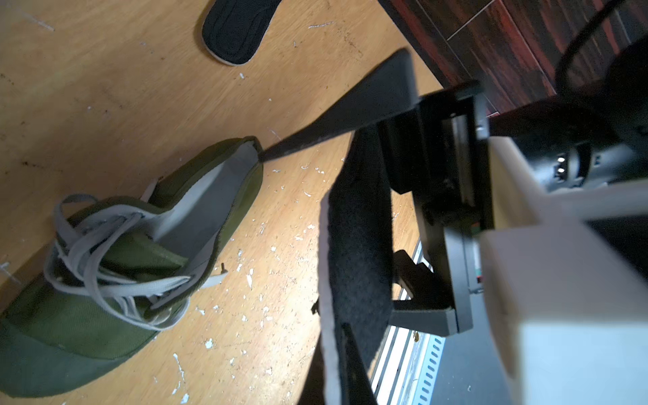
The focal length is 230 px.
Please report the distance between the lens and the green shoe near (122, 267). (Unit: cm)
roughly 17.0 centimetres
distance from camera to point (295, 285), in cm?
roughly 31.2 centimetres
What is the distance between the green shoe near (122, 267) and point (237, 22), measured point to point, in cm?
roughly 31.9 centimetres
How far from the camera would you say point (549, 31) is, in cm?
roughly 44.4 centimetres
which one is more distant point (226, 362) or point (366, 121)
point (226, 362)
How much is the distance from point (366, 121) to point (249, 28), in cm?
roughly 33.4 centimetres
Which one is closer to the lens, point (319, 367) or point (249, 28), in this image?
point (319, 367)
